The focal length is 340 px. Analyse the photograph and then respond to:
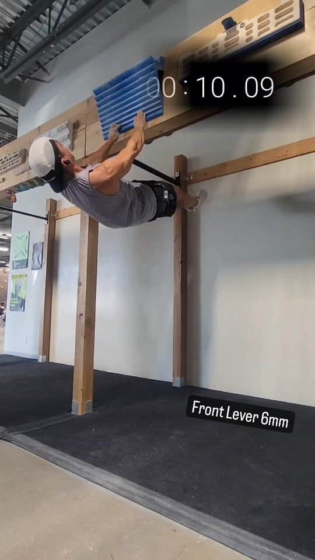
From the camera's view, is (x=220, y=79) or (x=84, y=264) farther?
(x=84, y=264)

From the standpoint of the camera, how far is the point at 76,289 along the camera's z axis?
4.94 m

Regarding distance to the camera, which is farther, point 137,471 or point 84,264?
point 84,264

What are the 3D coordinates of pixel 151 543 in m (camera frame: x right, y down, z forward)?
(-0.02, 0.96, 1.23)

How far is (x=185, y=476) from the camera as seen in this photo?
1663mm

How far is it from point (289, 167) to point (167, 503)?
2.89 m

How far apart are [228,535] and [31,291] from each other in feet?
16.7

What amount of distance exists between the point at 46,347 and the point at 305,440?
3968 mm

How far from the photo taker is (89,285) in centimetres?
284

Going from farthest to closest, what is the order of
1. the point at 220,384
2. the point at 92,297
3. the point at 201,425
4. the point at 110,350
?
the point at 110,350
the point at 220,384
the point at 92,297
the point at 201,425

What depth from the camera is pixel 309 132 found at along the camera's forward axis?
121 inches

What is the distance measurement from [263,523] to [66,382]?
2.81 metres

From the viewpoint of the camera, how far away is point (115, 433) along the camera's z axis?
7.37 feet

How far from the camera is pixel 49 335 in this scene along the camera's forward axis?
5176 millimetres

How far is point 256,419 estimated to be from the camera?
260cm

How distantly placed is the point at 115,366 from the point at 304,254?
2603 millimetres

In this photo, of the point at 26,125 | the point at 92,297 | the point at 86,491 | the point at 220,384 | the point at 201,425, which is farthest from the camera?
the point at 26,125

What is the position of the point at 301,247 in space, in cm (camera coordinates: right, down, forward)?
(128, -29, 302)

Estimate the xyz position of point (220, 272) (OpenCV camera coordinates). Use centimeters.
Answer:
(65, -8, 350)

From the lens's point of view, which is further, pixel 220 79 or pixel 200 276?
pixel 200 276

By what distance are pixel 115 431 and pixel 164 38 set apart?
4.45 meters

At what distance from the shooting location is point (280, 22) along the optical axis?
1711mm

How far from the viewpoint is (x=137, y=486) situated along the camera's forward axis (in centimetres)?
155
